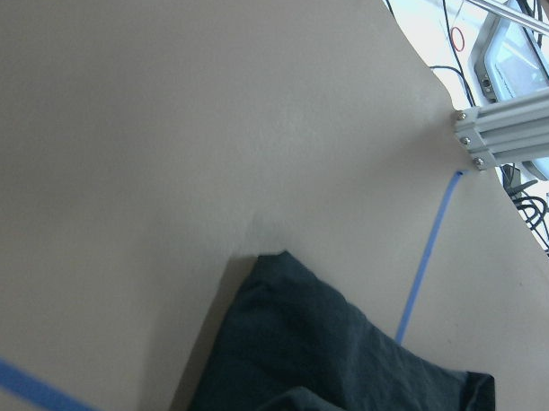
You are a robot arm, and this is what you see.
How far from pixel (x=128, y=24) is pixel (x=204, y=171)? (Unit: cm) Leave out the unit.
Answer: 9.5
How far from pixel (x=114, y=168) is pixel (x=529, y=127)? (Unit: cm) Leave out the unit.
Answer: 37.7
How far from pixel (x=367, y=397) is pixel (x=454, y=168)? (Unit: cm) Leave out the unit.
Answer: 25.7
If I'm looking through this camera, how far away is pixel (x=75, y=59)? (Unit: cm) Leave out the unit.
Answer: 22.2
